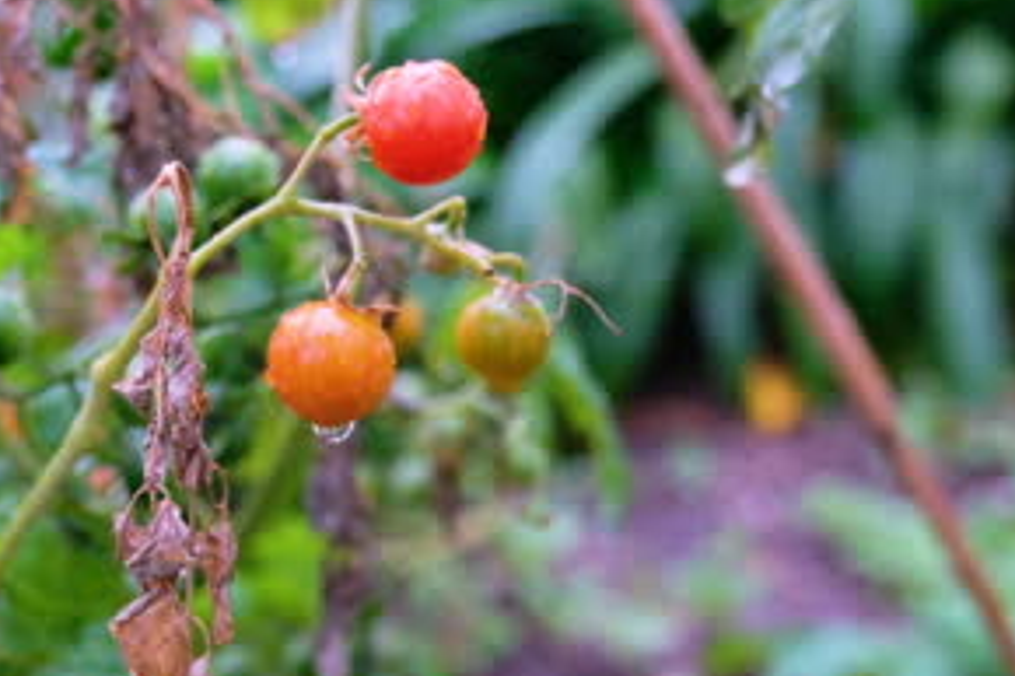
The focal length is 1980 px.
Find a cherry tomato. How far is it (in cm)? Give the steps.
Position in the image: (330, 362)
Edge pixels: (274, 330), (386, 394)
Size in the image = sqrt((386 - 274)**2 + (394 - 330)**2) = 129 px
Physical size ~ 2.2 cm
Depth = focal length * physical size / size in the image = 1980 * 2.2 / 129 = 33.8 cm
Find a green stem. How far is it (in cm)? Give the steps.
Position in the image: (418, 232)
Edge pixels: (295, 201), (523, 264)
Size in the image = sqrt((523 - 295)**2 + (264 - 201)**2) = 237 px
Physical size ~ 4.3 cm
Depth = focal length * physical size / size in the image = 1980 * 4.3 / 237 = 35.9 cm
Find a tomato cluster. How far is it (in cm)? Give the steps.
Position in the image: (369, 345)
Edge pixels: (372, 411), (453, 68)
Size in the image = sqrt((453 - 372)**2 + (411 - 68)**2) = 352 px
Physical size ~ 6.1 cm
Depth = focal length * physical size / size in the image = 1980 * 6.1 / 352 = 34.3 cm
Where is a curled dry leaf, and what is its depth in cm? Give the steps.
Position in the image: (173, 359)
Edge pixels: (173, 162), (180, 481)
Size in the image = sqrt((180 - 173)**2 + (481 - 162)**2) = 319 px
Physical size ~ 5.3 cm
Depth = focal length * physical size / size in the image = 1980 * 5.3 / 319 = 32.9 cm
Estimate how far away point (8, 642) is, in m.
0.44
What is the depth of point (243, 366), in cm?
45.6
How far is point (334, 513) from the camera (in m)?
0.48
